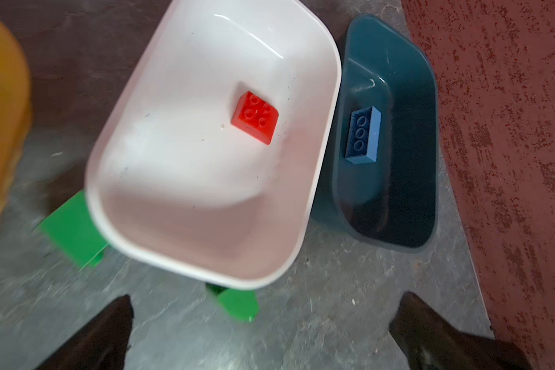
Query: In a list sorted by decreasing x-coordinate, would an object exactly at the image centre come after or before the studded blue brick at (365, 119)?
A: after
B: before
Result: A
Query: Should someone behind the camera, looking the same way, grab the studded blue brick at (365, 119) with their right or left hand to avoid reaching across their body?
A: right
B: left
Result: A
